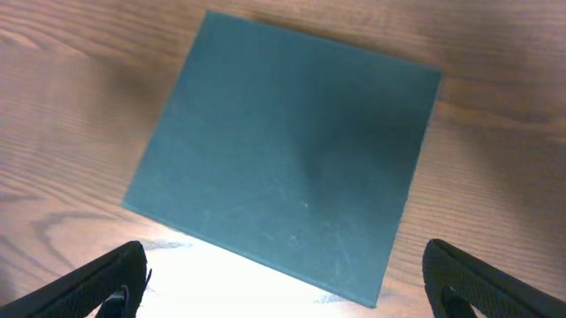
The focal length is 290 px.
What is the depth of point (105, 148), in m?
0.335
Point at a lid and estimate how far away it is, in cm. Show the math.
Location: (283, 150)
Endpoints: (164, 109), (408, 190)
Apparent size = sqrt((408 - 164)**2 + (190 - 109)**2) = 257 px
Real size ~ 19.8 cm
Depth = focal length * real size / apparent size = 290 * 19.8 / 257 = 22.3 cm
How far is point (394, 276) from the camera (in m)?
0.281
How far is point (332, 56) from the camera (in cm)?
22.4
